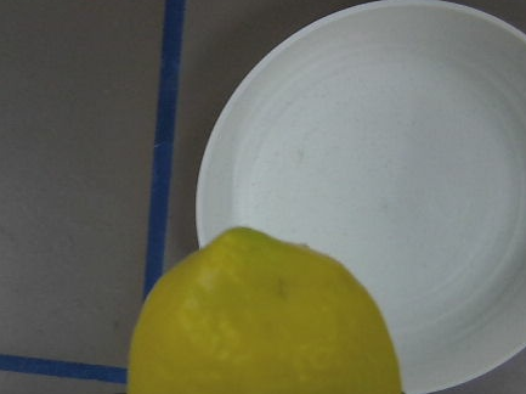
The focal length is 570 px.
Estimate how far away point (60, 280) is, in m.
0.315
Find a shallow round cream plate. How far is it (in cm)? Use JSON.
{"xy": [408, 140], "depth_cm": 29.2}
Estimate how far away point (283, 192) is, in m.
0.299
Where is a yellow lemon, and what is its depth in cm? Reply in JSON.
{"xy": [265, 392], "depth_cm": 12.4}
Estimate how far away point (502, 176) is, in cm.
29.5
